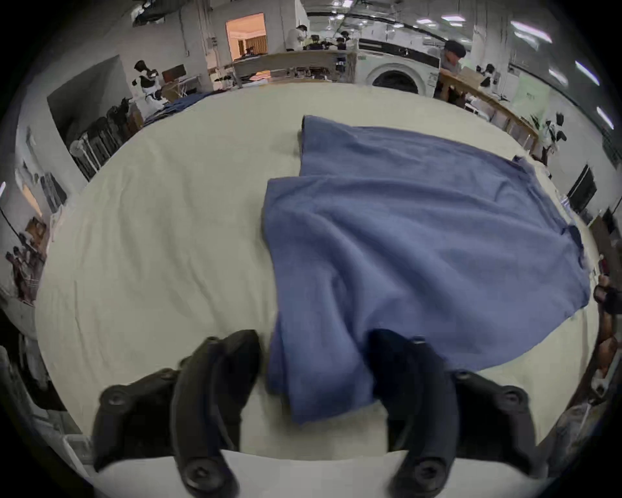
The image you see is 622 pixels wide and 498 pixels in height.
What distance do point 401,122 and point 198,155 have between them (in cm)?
37.7

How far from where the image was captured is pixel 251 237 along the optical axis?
0.464ft

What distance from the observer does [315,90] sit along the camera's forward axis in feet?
1.438

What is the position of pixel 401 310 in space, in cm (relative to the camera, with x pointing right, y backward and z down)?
(7.5, -13.6, 5.0)

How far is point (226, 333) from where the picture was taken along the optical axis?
0.339 feet

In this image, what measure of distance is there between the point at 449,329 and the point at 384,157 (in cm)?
21.5

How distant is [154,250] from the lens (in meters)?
0.135

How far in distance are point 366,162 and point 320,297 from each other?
17.7 centimetres

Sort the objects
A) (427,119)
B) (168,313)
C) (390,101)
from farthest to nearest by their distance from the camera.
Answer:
(390,101)
(427,119)
(168,313)

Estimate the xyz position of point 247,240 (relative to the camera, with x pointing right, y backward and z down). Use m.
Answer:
(-0.050, -0.140, -0.007)

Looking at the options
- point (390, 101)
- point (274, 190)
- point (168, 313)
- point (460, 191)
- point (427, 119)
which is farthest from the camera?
point (390, 101)

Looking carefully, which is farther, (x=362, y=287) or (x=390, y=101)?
(x=390, y=101)

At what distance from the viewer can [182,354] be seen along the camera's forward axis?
0.093 m

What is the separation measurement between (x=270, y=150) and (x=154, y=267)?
7.43 inches

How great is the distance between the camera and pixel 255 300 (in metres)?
0.115

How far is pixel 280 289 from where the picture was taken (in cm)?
11.8

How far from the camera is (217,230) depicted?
14.6cm

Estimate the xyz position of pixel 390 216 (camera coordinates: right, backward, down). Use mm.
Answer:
(80, -173, -33)

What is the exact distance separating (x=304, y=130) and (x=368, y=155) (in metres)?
0.087

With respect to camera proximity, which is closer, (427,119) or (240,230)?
(240,230)

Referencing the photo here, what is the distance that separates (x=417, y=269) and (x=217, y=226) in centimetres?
18.0

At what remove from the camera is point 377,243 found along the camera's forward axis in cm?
15.9

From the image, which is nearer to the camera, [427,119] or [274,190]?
[274,190]
